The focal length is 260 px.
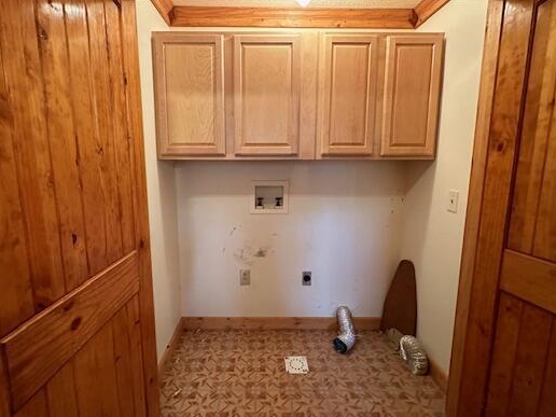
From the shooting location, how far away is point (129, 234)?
1.00 m

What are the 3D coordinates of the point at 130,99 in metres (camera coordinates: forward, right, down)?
(0.97, -0.58, -0.43)

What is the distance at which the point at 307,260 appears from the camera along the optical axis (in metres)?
2.25

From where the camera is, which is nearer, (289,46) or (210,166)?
(289,46)

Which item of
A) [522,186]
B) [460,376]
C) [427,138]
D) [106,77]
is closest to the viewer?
[106,77]

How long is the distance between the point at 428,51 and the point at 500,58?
0.63m

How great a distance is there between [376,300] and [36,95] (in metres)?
2.47

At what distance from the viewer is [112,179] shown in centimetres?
88

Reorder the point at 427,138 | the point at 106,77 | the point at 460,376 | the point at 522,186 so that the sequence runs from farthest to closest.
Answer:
the point at 427,138 > the point at 460,376 > the point at 522,186 > the point at 106,77

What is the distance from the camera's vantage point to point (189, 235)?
2125 millimetres

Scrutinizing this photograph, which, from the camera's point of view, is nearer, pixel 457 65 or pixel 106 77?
pixel 106 77

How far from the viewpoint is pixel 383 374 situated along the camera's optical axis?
73.9 inches

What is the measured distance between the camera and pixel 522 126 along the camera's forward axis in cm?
107

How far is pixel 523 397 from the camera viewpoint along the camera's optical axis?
1.14m

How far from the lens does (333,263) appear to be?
89.2 inches

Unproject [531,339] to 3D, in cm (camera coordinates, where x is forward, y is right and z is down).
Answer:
(109, 95, 49)

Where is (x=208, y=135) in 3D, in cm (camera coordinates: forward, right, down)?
(165, -46, -48)

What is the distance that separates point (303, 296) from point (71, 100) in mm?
2075

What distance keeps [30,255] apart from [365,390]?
1907 mm

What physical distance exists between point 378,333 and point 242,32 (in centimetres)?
248

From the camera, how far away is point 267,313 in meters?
2.29

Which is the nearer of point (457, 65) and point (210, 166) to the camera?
point (457, 65)

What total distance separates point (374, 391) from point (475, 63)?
1.99 meters
